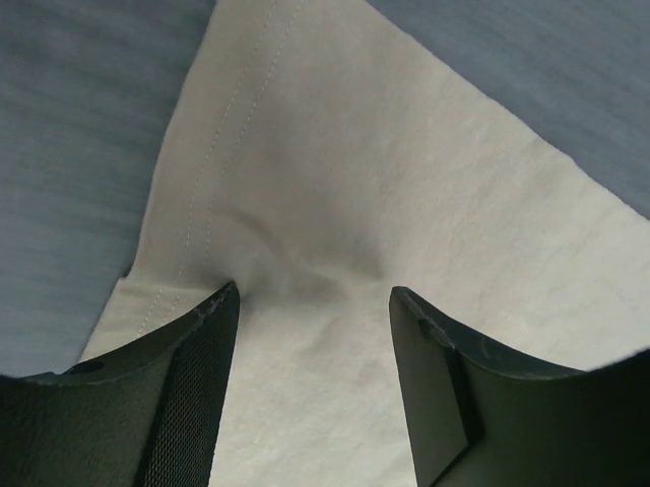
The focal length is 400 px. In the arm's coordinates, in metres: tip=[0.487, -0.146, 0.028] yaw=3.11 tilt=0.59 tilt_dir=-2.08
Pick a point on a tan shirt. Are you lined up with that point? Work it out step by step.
Tan shirt: pixel (334, 152)
Spot straight below the gripper: (309, 282)
Error right in the picture ~ 0.008 m
Error up in the picture ~ 0.050 m
Picture right, in the arm's axes = (cos(yaw), sin(yaw)) = (cos(3.11), sin(3.11)) = (-1.000, 0.032)
Picture up, in the arm's axes = (-sin(yaw), cos(yaw)) = (-0.032, -1.000)
Move = error right * picture right + error up * picture up = 0.008 * (-1.000, 0.032) + 0.050 * (-0.032, -1.000) = (-0.010, -0.050) m
Target = tip + move = (0.487, -0.146) + (-0.010, -0.050) = (0.477, -0.196) m
Distance to move = sqrt((-0.010)**2 + (-0.050)**2) = 0.051 m
Lined up (within 0.02 m)? 0.051 >= 0.02, so no
